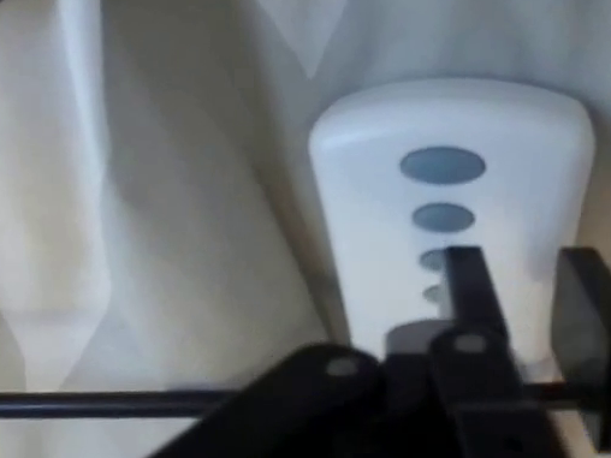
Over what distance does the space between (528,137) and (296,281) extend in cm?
7.2

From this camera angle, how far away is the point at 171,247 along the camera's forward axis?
0.638 ft

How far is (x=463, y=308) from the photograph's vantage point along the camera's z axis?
0.14 m

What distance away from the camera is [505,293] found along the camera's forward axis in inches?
7.49

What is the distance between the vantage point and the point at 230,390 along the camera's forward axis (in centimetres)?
22.0

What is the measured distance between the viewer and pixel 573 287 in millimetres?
156

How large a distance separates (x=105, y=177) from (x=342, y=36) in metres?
0.06

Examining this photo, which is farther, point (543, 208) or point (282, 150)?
point (282, 150)

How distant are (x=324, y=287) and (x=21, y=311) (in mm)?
84

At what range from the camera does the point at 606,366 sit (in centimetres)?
13.6

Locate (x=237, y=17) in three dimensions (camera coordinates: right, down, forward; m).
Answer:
(-0.015, -0.048, 0.200)

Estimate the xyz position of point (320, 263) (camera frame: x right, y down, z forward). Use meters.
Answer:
(0.004, 0.009, 0.220)

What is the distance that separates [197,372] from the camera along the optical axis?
0.708 feet

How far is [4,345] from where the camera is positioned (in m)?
0.25

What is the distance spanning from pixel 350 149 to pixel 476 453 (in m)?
0.10

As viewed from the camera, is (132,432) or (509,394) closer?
(509,394)

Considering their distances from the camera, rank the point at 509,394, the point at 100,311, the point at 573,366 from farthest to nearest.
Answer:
the point at 100,311 > the point at 573,366 > the point at 509,394
